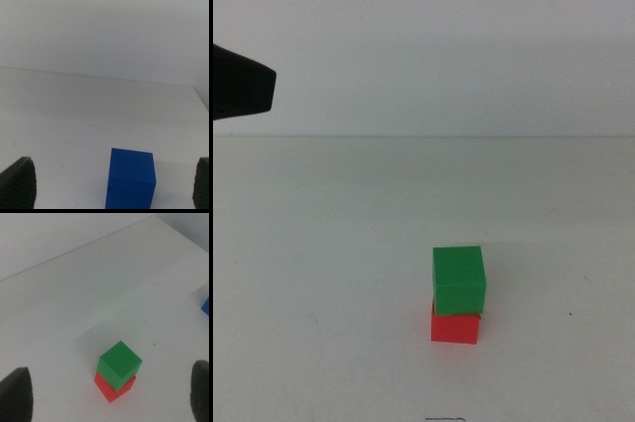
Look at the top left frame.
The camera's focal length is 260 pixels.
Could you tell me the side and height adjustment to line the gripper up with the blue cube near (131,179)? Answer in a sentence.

The move is 2.3 centimetres to the right and 8.8 centimetres down.

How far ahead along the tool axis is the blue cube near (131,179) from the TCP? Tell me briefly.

12.2 centimetres forward.

